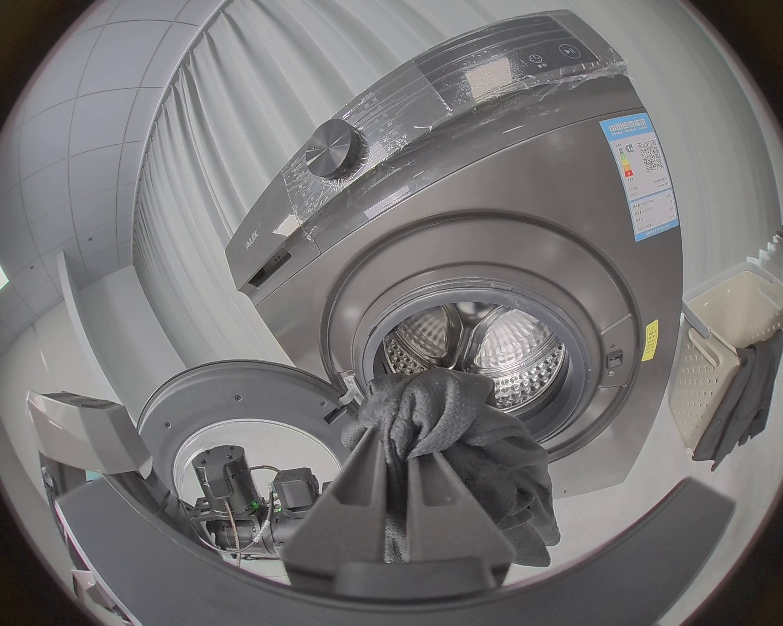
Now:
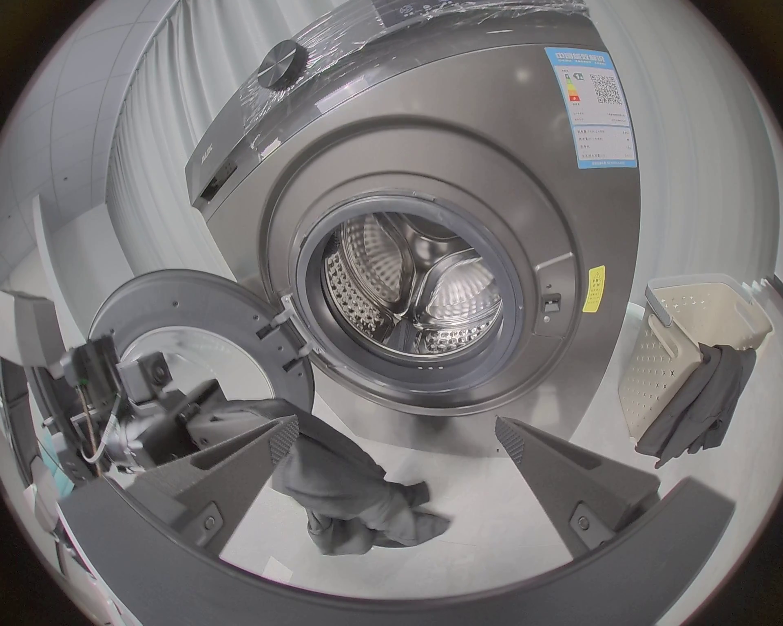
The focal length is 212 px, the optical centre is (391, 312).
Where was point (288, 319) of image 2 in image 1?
[352, 399]
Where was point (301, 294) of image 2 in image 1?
[367, 376]
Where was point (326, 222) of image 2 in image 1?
[396, 314]
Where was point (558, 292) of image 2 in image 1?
[620, 348]
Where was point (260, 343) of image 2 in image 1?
[328, 427]
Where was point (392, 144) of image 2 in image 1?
[462, 236]
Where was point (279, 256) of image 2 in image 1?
[342, 341]
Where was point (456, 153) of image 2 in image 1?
[526, 242]
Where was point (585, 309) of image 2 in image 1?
[643, 359]
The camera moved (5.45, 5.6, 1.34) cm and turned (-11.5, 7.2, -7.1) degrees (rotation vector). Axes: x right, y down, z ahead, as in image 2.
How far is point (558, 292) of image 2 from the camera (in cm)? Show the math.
Match in image 1: (620, 348)
Lens distortion: too large to triangulate
Estimated depth ≈ 19.4 cm
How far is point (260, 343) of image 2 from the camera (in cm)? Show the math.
Match in image 1: (328, 427)
Lens distortion: too large to triangulate
Estimated depth ≈ 31.8 cm
